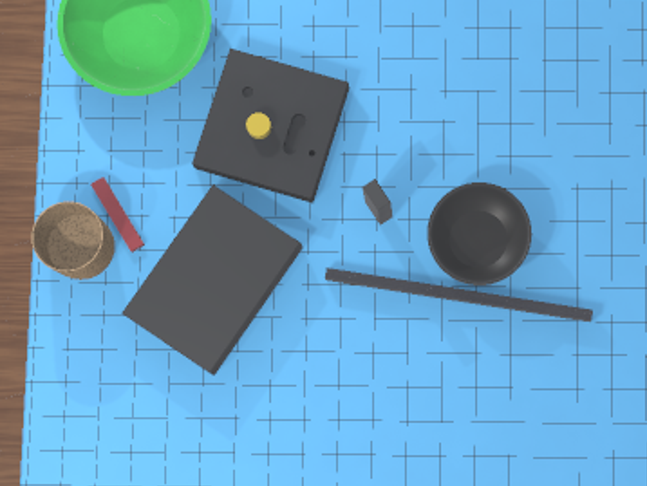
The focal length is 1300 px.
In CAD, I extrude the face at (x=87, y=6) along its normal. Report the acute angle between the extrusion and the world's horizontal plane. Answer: 48 deg
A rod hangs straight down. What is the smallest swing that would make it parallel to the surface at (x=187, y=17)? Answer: 54 deg
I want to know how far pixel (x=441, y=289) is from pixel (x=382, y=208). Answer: 8.4 cm
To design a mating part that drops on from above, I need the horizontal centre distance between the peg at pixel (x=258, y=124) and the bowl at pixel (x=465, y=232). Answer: 19.8 cm
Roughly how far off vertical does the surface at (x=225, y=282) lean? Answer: 90 deg
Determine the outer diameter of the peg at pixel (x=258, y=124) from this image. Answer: 1.9 cm
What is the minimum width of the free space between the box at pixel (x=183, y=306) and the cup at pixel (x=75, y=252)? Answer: 3.6 cm
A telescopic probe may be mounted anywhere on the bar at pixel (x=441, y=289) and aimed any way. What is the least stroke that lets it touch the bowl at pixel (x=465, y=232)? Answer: 0.7 cm
